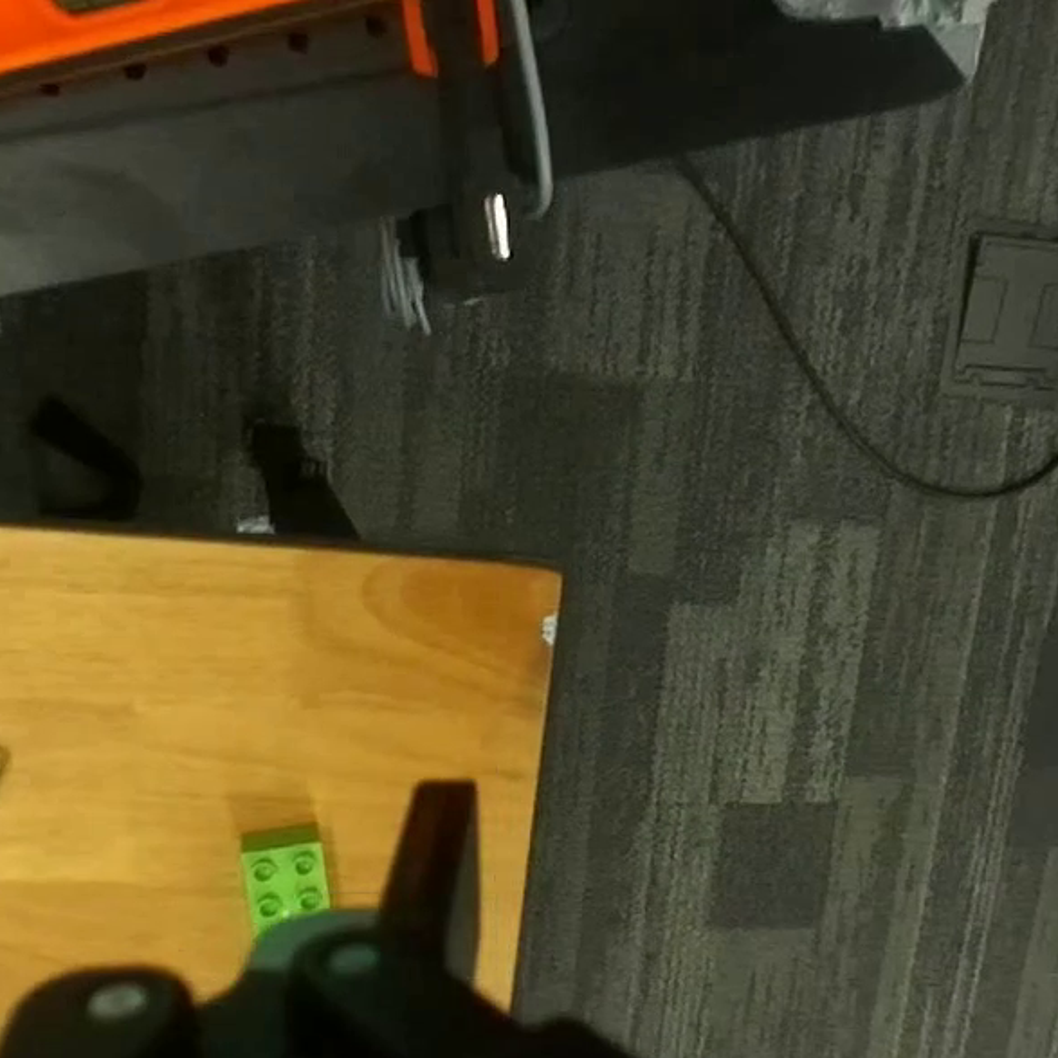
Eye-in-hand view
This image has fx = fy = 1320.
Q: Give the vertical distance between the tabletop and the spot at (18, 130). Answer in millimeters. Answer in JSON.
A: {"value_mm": 48}
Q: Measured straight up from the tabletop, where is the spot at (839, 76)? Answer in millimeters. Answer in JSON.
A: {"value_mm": 30}
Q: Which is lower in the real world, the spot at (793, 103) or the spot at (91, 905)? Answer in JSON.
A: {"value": "spot at (91, 905)"}
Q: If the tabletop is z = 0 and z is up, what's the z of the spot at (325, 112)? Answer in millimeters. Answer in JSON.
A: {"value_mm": 42}
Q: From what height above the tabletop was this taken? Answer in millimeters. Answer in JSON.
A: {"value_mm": 516}
